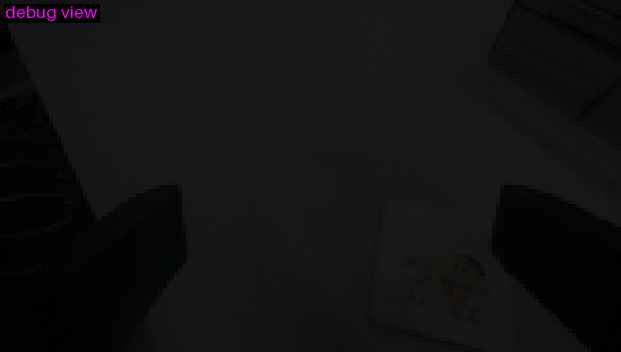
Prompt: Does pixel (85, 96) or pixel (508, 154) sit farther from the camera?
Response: pixel (85, 96)

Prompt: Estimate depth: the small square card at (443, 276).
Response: around 0.141 metres

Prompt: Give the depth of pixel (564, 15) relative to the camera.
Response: around 0.161 metres

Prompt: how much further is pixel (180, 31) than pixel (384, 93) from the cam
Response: around 0.043 metres

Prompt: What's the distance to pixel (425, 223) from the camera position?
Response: around 0.155 metres

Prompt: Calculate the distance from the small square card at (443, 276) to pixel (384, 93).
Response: around 0.113 metres

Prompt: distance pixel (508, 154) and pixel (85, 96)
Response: around 0.266 metres

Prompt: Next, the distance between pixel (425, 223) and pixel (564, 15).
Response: around 0.128 metres

